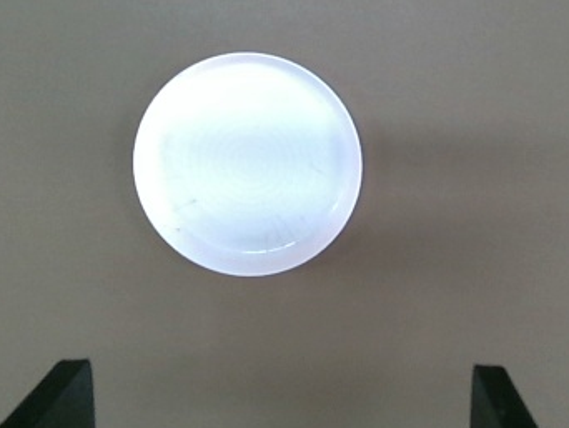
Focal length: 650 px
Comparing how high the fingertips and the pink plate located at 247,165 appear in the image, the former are lower.
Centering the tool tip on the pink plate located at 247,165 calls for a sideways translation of 2.2 inches to the left.
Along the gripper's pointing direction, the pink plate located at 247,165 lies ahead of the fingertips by 14.8 inches.
